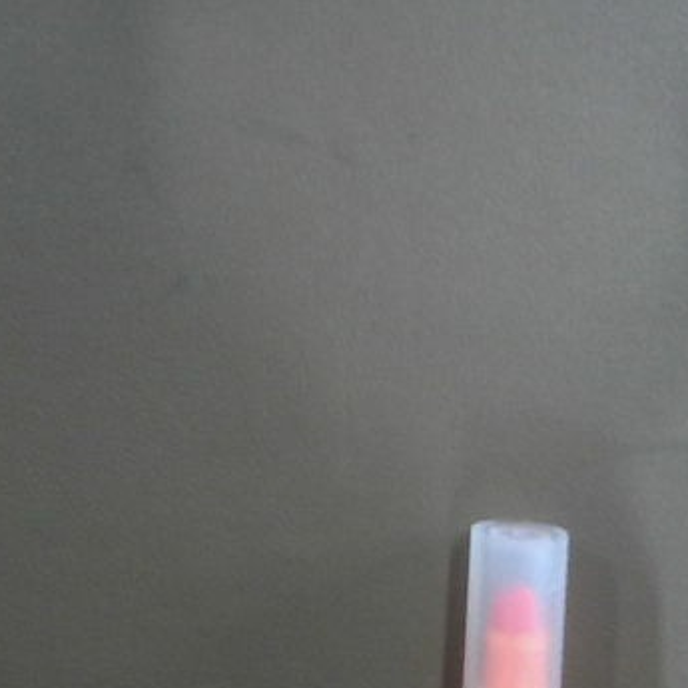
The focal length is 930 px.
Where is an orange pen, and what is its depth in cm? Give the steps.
Location: (517, 567)
Edge pixels: (464, 642), (560, 647)
Size in the image = √((560 − 464)² + (647 − 642)²) = 96 px
Real size ≈ 1.6 cm
Distance = focal length × real size ÷ size in the image = 930 × 1.6 ÷ 96 = 15.5 cm
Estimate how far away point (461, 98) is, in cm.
15.8
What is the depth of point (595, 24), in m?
0.158
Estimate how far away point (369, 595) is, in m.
0.154
